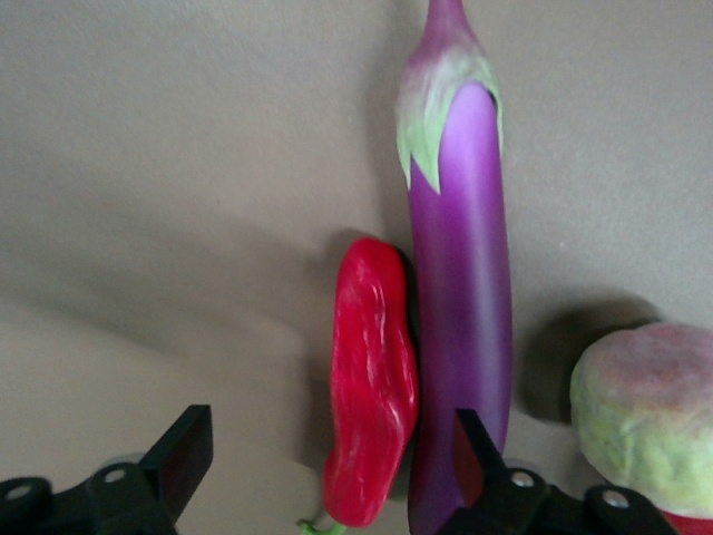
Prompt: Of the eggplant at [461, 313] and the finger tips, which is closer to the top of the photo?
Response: The eggplant at [461, 313].

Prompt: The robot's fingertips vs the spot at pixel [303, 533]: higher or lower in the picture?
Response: Higher.

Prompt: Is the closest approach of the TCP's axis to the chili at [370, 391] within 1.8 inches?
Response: Yes

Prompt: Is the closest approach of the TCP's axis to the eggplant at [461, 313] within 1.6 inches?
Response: No

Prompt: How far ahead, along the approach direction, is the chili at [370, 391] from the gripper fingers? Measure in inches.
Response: Approximately 0.5 inches.

